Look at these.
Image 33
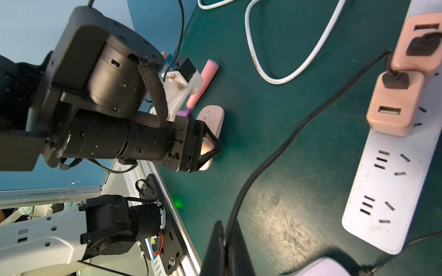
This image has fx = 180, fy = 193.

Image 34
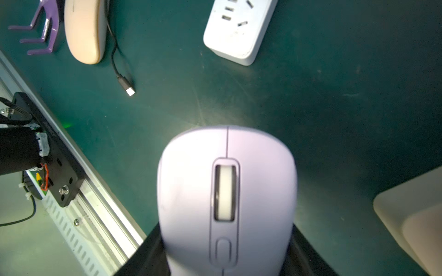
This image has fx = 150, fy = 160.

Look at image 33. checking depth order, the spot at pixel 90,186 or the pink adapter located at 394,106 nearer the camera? the pink adapter located at 394,106
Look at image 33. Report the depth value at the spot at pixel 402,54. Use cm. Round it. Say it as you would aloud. thirteen centimetres
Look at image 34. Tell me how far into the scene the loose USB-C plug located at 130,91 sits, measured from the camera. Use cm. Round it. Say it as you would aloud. nineteen centimetres
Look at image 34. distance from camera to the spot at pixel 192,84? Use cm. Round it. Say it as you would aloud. seventeen centimetres
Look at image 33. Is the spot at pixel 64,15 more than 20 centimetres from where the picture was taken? yes
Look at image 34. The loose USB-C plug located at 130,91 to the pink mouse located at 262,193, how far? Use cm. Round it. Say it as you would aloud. nineteen centimetres
